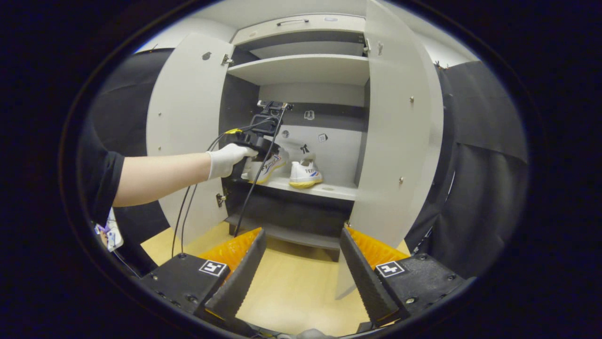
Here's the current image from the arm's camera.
### Depth check: is the wooden floor at (x=291, y=286) in front of point (x=232, y=248) from the camera's point of view?
no

### Which sits further from the lens, point (x=217, y=122) or point (x=236, y=250)? Reply in plain English.
Of the two, point (x=236, y=250) and point (x=217, y=122), the farther is point (x=217, y=122).

### does point (x=316, y=286) sit closer to the lens than point (x=329, y=106) does
yes

### The placed shoe at (x=305, y=174) and point (x=249, y=209): how much farther off is the second one? In cm, please. Reply in plain English.
The depth offset of point (x=249, y=209) relative to the placed shoe at (x=305, y=174) is 20.4 cm.

